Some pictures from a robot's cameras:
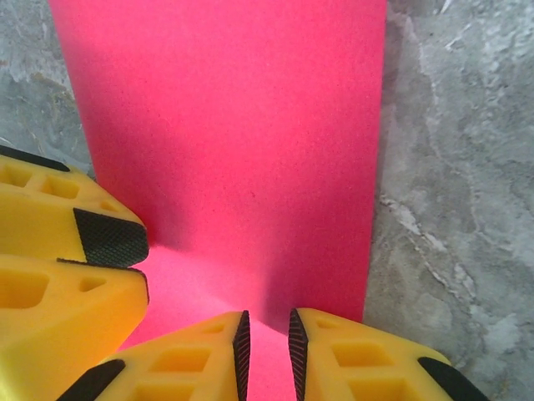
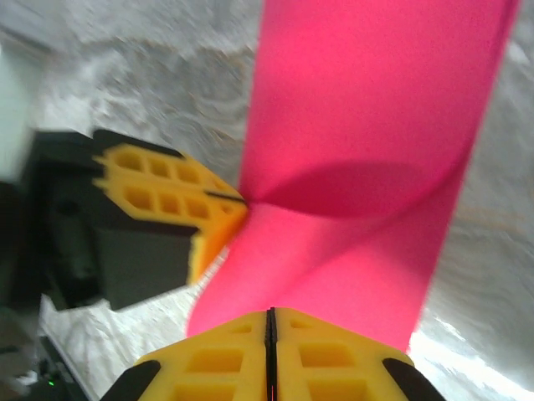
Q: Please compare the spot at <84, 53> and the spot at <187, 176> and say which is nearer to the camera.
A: the spot at <187, 176>
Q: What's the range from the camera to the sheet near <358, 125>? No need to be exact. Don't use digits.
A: one hundred eighteen millimetres
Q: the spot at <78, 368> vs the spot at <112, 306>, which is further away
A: the spot at <78, 368>
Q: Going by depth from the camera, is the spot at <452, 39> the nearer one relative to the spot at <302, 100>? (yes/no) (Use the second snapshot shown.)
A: yes
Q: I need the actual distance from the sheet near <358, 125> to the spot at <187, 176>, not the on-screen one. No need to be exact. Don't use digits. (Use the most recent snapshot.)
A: seventy-eight millimetres
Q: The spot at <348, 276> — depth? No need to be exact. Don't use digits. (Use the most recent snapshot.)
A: one hundred twenty-four millimetres
